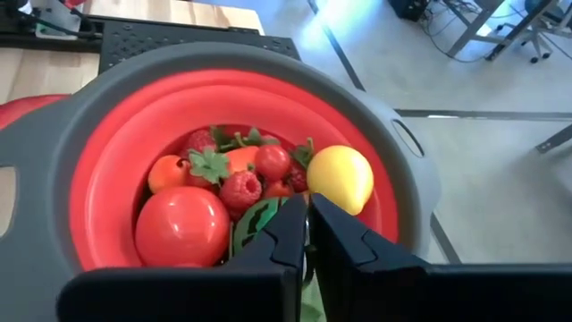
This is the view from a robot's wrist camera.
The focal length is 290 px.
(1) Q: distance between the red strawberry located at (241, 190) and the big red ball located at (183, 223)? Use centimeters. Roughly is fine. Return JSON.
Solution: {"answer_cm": 4}
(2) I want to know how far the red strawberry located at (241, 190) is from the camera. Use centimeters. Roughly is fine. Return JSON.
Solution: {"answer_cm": 17}
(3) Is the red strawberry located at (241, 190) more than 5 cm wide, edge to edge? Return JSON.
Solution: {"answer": false}
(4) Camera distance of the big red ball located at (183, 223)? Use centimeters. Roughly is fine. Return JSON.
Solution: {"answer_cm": 16}
